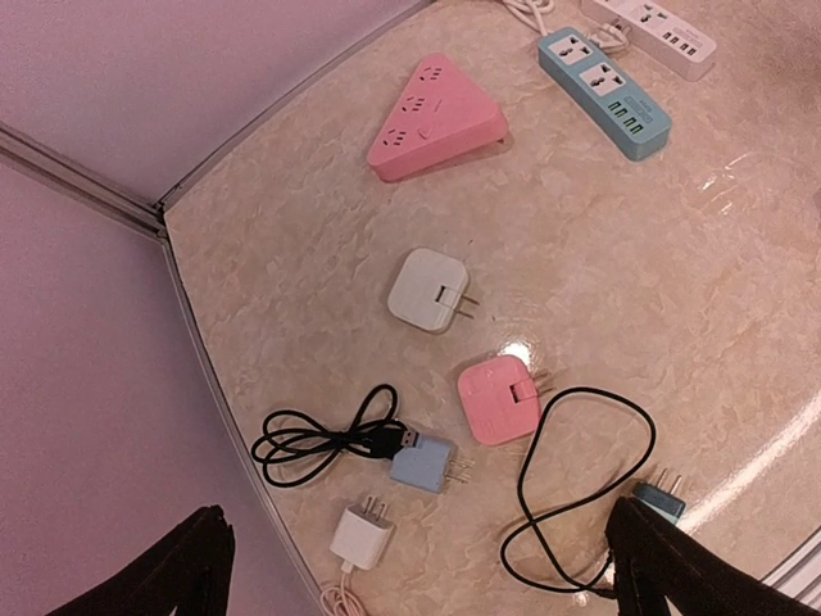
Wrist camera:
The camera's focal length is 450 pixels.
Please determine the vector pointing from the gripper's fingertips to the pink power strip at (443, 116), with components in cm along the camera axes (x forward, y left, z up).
(29.7, -2.8, 22.8)
